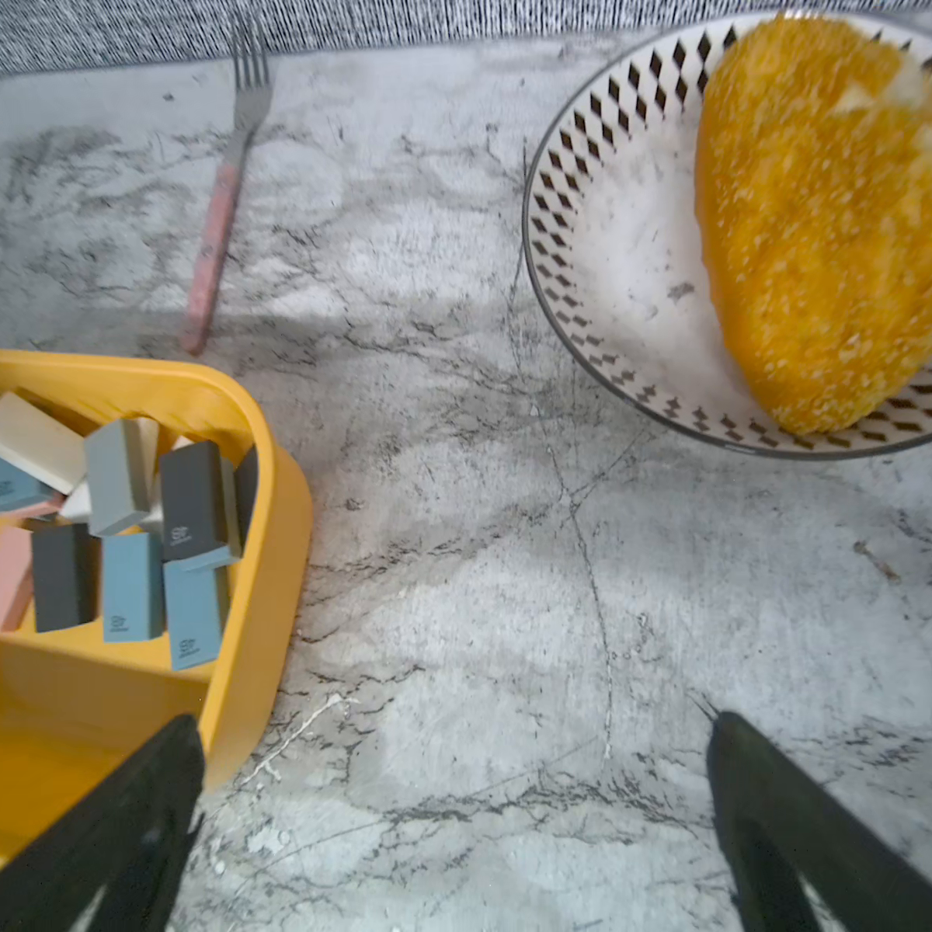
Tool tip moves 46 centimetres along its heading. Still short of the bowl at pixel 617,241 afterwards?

Nope

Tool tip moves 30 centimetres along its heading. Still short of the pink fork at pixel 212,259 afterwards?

Nope

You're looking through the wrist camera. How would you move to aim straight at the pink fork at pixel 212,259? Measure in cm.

14.4 left, 4.7 up

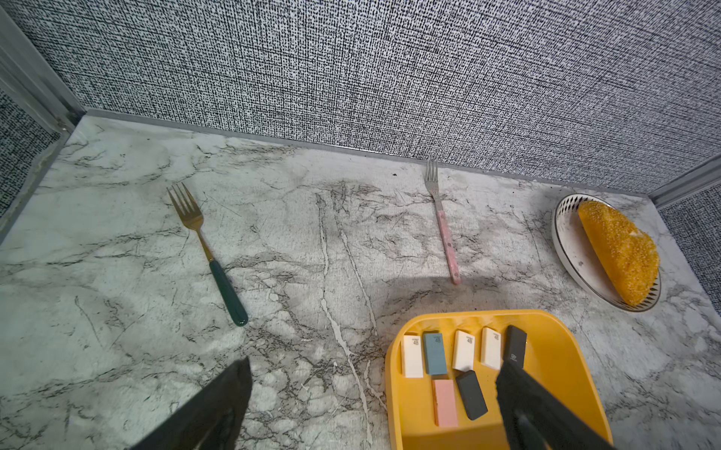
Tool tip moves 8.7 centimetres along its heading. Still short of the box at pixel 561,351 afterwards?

Yep

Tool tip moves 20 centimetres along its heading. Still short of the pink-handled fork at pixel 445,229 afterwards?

Yep

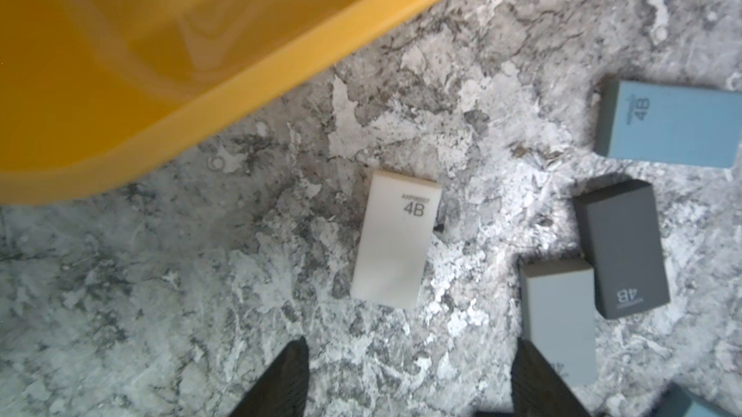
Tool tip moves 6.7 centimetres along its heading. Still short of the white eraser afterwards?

Nope

